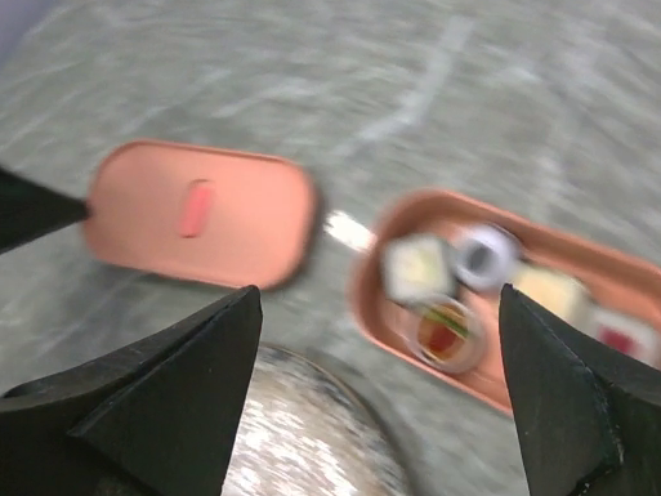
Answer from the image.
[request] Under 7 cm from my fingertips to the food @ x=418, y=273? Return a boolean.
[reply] False
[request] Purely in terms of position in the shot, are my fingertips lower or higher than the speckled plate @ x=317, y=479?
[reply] The fingertips are higher in the shot.
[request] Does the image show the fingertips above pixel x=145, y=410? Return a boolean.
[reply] True.
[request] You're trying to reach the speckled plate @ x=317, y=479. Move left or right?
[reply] left
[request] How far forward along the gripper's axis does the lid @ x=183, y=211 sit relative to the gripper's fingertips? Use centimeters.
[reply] It's 18.0 cm.
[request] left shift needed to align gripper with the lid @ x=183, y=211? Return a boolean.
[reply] True
